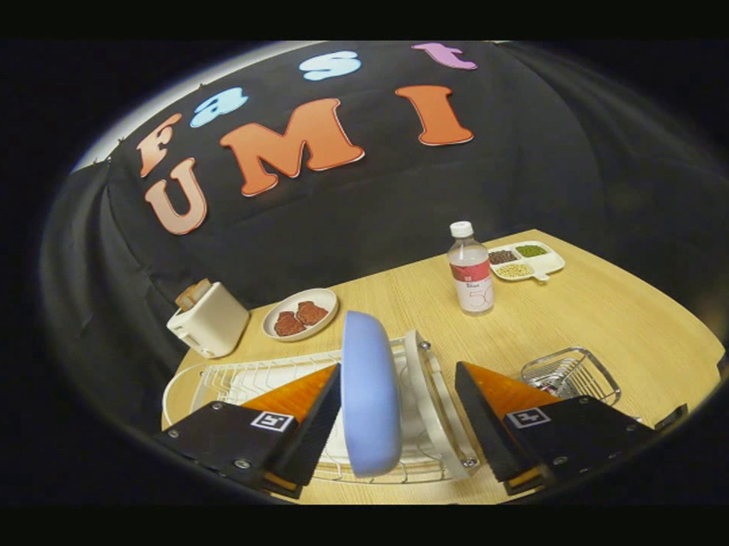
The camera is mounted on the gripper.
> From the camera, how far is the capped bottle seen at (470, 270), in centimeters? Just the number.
32.1
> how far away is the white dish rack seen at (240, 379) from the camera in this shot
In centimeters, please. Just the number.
38.9
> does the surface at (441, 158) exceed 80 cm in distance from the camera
no
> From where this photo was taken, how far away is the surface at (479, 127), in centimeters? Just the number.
47.7
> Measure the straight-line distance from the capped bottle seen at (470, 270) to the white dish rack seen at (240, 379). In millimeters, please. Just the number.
456
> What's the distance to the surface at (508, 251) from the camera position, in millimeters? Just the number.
477
